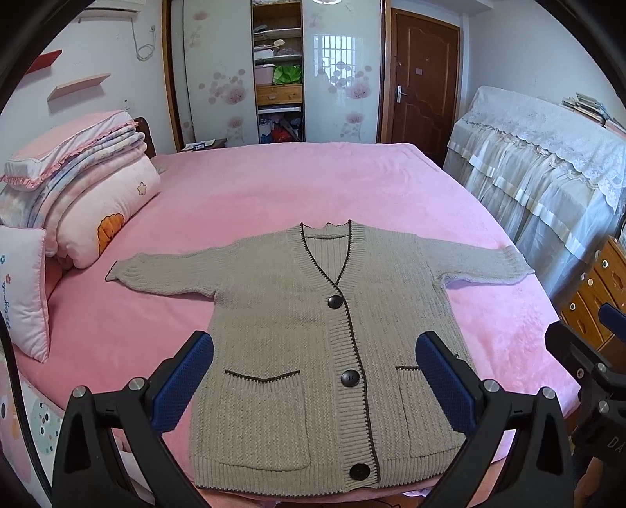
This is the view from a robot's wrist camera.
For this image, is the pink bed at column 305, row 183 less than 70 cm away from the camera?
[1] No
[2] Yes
[1]

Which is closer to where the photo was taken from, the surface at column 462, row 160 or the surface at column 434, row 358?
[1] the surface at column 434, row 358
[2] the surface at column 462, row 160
[1]

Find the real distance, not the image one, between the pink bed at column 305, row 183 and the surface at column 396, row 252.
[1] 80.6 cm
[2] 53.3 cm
[2]

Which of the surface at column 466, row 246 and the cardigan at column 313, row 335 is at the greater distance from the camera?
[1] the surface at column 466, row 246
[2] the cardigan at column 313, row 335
[1]

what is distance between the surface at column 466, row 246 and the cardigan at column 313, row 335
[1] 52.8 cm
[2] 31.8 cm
[1]

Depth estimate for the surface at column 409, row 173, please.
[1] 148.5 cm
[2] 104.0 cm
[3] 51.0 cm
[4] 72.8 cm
[2]

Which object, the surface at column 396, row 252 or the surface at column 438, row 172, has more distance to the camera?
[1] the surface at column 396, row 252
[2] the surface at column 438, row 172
[2]

